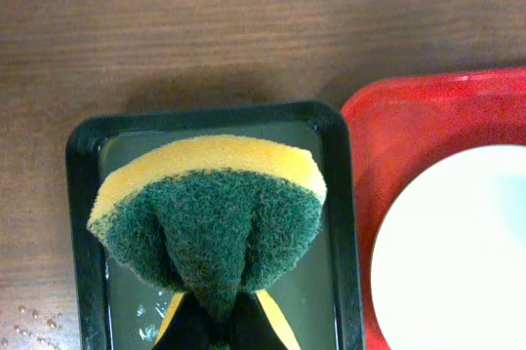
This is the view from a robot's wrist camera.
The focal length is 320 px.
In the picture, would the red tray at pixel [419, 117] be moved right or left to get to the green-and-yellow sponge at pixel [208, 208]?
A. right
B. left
B. left
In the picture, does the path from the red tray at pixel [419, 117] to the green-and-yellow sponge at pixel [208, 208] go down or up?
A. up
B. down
B. down
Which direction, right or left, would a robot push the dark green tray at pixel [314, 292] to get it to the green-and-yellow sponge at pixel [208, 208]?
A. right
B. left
B. left
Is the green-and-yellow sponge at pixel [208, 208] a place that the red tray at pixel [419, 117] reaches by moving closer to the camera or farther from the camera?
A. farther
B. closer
B. closer
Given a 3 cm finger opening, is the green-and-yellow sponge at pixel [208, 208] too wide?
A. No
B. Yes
B. Yes
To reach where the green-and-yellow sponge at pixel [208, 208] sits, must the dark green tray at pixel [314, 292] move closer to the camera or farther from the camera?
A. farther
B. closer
B. closer
